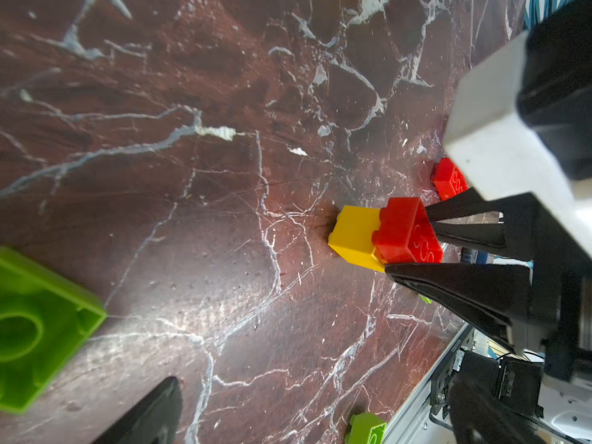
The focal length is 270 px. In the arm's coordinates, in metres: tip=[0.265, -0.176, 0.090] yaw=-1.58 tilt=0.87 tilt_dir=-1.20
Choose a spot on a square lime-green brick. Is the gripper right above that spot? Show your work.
Square lime-green brick: pixel (4, 331)
Going straight down, the gripper lands at: (212, 316)
Error right in the image ≈ -0.070 m
Error up in the image ≈ 0.025 m (measured parallel to the ground, though from here the point appears below the landing spot)
Image right, in the arm's axes = (cos(yaw), sin(yaw)) = (cos(-1.58), sin(-1.58)) = (-0.009, -1.000)
Image up, in the arm's axes = (-sin(yaw), cos(yaw)) = (1.000, -0.009)
Move = error right × image right + error up × image up = -0.070 × (-0.009, -1.000) + 0.025 × (1.000, -0.009) = (0.026, 0.070) m
New position = tip + move = (0.265, -0.176) + (0.026, 0.070) = (0.291, -0.106) m
Length of the move = √(0.026² + 0.070²) = 0.075 m
Lined up (within 0.02 m)? 0.075 ≥ 0.02, so no
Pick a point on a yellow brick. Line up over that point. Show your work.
Yellow brick: pixel (355, 238)
Going straight down, the gripper lands at: (212, 316)
Error right in the image ≈ 0.091 m
Error up in the image ≈ 0.029 m
Image right, in the arm's axes = (cos(yaw), sin(yaw)) = (cos(-1.58), sin(-1.58)) = (-0.009, -1.000)
Image up, in the arm's axes = (-sin(yaw), cos(yaw)) = (1.000, -0.009)
Move = error right × image right + error up × image up = 0.091 × (-0.009, -1.000) + 0.029 × (1.000, -0.009) = (0.028, -0.091) m
New position = tip + move = (0.265, -0.176) + (0.028, -0.091) = (0.293, -0.267) m
Length of the move = √(0.028² + (-0.091)²) = 0.095 m
Lined up to begin with (within 0.02 m)? 0.095 ≥ 0.02, so no
